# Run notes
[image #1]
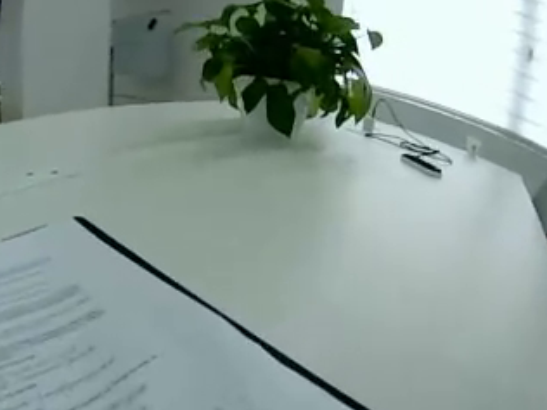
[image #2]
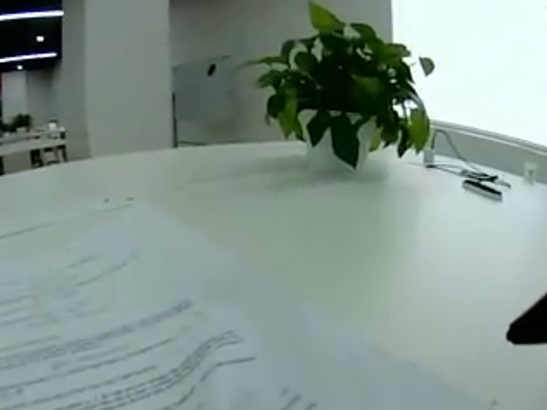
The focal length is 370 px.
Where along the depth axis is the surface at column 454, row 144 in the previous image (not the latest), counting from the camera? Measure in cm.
About 195.2 centimeters from the camera.
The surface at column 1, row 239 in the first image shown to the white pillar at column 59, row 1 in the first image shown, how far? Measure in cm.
The distance is about 265.1 centimeters.
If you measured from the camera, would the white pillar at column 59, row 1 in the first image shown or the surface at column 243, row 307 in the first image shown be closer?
Should be the surface at column 243, row 307 in the first image shown.
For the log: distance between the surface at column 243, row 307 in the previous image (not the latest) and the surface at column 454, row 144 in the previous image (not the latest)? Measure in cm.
approx 209.6 centimeters
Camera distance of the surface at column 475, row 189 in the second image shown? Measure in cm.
74.4 centimeters.
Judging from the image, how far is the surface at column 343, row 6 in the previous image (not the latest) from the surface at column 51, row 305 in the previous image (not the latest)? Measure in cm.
Around 247.3 centimeters, point to point.
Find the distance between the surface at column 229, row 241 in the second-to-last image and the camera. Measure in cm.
Somewhere near 29.9 centimeters.
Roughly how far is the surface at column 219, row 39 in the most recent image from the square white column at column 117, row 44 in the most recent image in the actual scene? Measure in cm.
Best guess: 112.0 centimeters.
